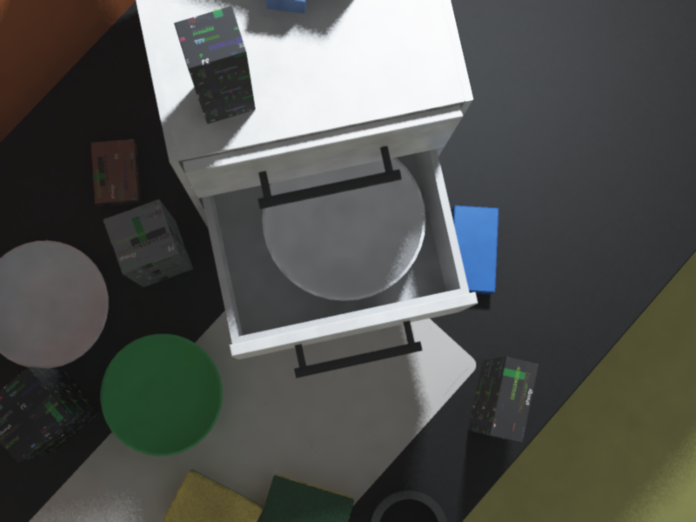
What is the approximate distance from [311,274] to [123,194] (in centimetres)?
31.3

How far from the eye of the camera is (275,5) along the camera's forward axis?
3.608 feet

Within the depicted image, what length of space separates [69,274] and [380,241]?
0.43 meters

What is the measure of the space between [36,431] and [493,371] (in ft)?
1.76

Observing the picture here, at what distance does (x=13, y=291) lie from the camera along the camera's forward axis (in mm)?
1547

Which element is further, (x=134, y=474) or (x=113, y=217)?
(x=134, y=474)

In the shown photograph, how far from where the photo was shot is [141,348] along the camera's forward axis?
1.53 metres

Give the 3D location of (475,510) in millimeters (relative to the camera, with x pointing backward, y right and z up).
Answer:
(-2345, 248, -484)

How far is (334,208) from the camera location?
1407 millimetres

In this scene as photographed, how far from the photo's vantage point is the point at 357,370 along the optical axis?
1558mm

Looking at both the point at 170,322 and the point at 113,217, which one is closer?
the point at 113,217

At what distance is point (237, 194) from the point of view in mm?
1408

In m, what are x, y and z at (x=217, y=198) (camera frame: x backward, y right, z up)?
(-1.406, -0.153, 0.073)

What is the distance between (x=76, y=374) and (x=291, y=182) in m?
0.40

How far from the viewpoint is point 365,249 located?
55.22 inches

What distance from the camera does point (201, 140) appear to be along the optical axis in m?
1.10

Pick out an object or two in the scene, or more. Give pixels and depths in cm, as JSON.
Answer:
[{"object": "box", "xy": [217, 63], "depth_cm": 91.8}]

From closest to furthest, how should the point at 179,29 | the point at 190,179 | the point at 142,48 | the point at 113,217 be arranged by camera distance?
the point at 179,29 → the point at 190,179 → the point at 113,217 → the point at 142,48
